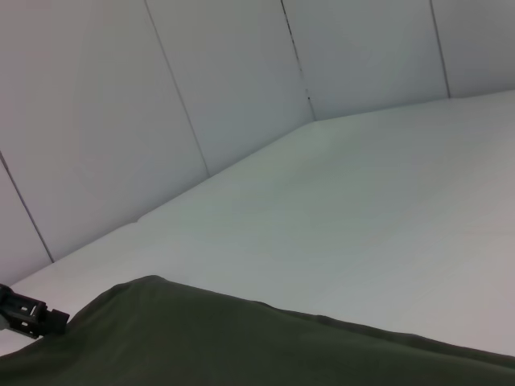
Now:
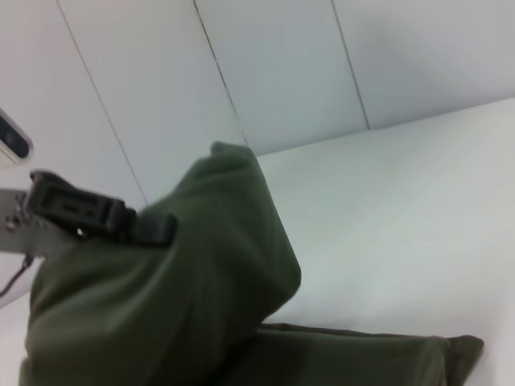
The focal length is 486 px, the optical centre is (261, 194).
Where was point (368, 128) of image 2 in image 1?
[449, 96]
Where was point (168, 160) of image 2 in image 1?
[228, 118]
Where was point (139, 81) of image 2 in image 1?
[204, 32]
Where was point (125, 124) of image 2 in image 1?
[187, 77]
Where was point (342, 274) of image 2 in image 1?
[417, 268]
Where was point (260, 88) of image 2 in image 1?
[330, 45]
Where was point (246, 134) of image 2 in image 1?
[311, 95]
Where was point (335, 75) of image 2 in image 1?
[416, 34]
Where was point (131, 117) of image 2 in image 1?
[193, 70]
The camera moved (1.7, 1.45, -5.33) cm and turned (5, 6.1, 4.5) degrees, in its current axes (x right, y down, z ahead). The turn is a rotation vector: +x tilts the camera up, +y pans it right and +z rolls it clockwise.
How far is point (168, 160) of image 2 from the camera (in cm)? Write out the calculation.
Same point in image 1: (228, 118)
Lens distortion: small
Without the rotation = (228, 118) rotated by (-5, -6.1, -4.5) degrees = (172, 165)
Parallax in y = 165 - 160 = 5 px, too small to triangulate
Depth by eye ≈ 120.4 cm
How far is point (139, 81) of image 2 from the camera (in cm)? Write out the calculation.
Same point in image 1: (204, 32)
Lens distortion: small
Without the rotation = (204, 32) rotated by (-5, -6.1, -4.5) degrees = (142, 82)
Parallax in x = 142 - 139 = 3 px, too small to triangulate
Depth by eye ≈ 115.1 cm
